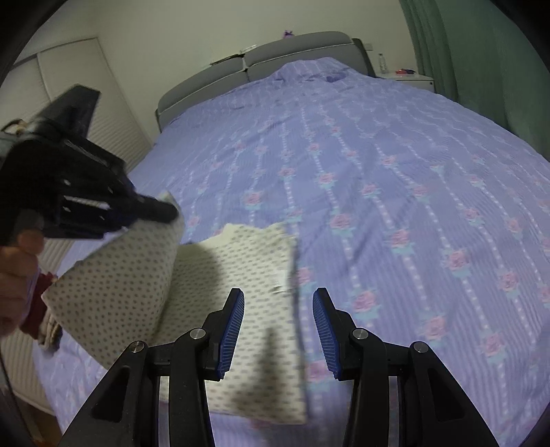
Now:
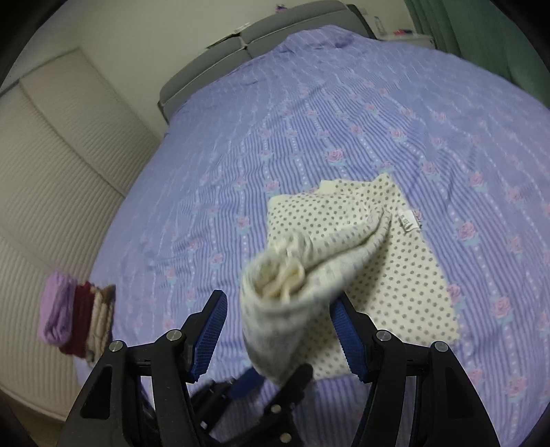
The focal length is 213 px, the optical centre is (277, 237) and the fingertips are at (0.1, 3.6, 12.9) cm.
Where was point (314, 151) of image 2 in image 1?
[237, 192]
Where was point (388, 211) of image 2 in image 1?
[270, 265]
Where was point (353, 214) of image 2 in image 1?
[239, 263]
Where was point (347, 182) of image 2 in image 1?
[248, 228]
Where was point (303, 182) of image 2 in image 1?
[214, 222]
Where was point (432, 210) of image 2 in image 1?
[327, 271]
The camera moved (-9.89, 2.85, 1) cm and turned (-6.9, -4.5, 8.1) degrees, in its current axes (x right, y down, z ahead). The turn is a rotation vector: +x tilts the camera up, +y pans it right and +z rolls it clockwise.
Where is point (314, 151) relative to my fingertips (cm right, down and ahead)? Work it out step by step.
Match in image 1: (237, 192)
Lens distortion: small
Without the rotation = (237, 192) rotated by (6.9, 4.5, -8.1) degrees = (245, 170)
Disparity in x = 245 - 314 = -69 px
Pixels from centre = 245 - 277 = -32 px
Depth = (focal length * move right - pixels from centre * move ahead) / disparity = (213 * (-9.89) - (-32) * 1) / (-69) = (-2106.57 - (-32)) / (-69) = -2074.57 / (-69) = 30.1 cm
Right of the camera ~ 5.6 cm
Down from the camera ~ -12.9 cm
Offset = (right, down, depth) - fingertips = (5.6, -12.9, 30.1) - (0.1, 3.6, 12.9) = (5.5, -16.5, 17.2) cm
Would the fingertips close on that exact spot? no
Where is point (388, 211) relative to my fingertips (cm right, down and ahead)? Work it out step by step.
Match in image 1: (270, 265)
Lens distortion: too large to triangulate
Depth by eye ~ 18.9 cm
Right of the camera ~ 11.0 cm
Down from the camera ~ -2.6 cm
Offset = (right, down, depth) - fingertips = (11.0, -2.6, 18.9) - (0.1, 3.6, 12.9) = (10.9, -6.2, 6.0) cm
Would the fingertips close on that exact spot? no
